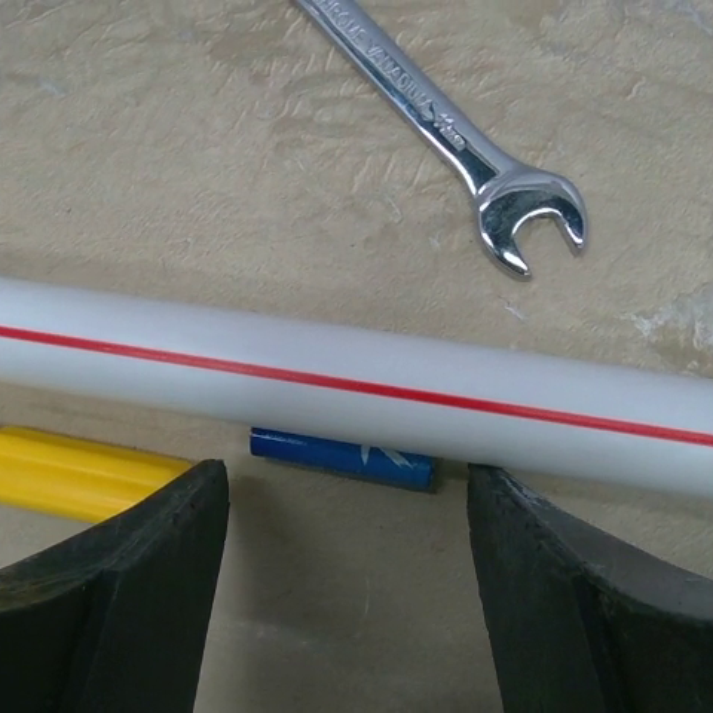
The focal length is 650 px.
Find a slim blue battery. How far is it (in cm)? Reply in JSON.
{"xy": [398, 468], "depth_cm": 14.6}
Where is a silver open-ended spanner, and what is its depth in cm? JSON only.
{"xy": [522, 192], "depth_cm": 14.8}
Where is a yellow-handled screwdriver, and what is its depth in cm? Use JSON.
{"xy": [40, 471], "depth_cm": 15.1}
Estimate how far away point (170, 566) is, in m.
0.101
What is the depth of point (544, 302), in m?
0.152
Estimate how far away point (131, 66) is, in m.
0.165
